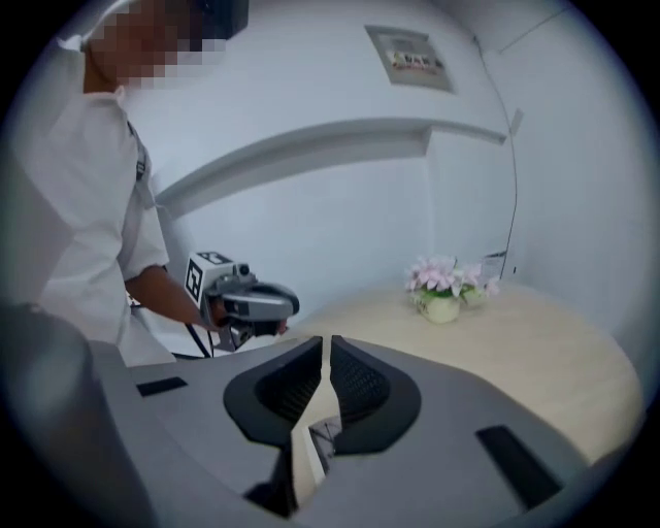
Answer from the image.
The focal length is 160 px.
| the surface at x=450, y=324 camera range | 35.3 cm |
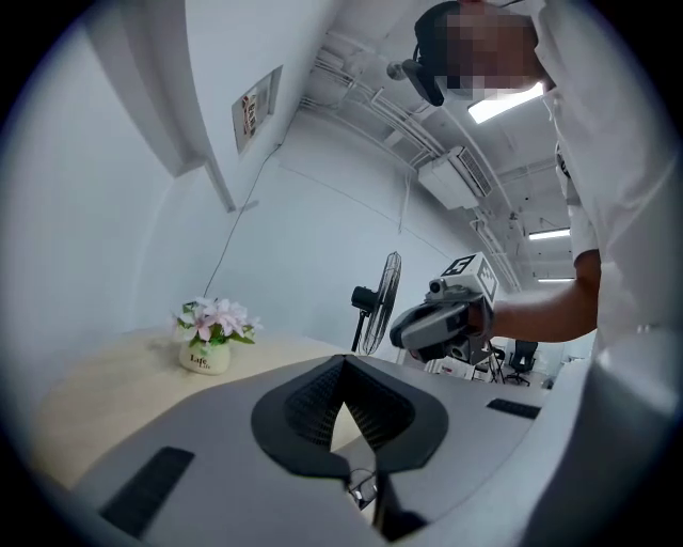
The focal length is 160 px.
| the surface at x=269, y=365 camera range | 45.2 cm |
